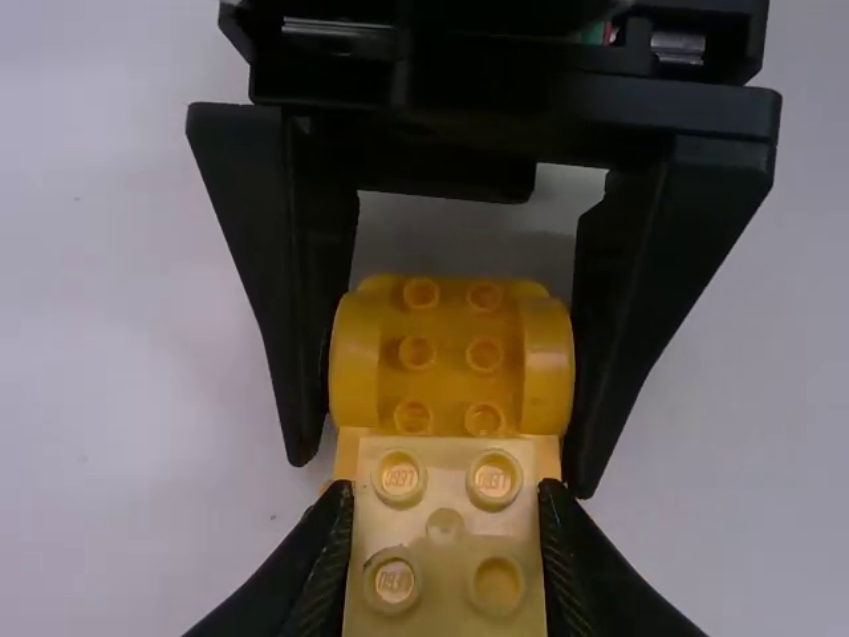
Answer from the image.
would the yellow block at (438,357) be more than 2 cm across yep
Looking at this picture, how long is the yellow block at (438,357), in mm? The longest measurement of the yellow block at (438,357) is around 47 mm.
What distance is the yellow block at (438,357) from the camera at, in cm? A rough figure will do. The distance from the camera to the yellow block at (438,357) is 10 cm.
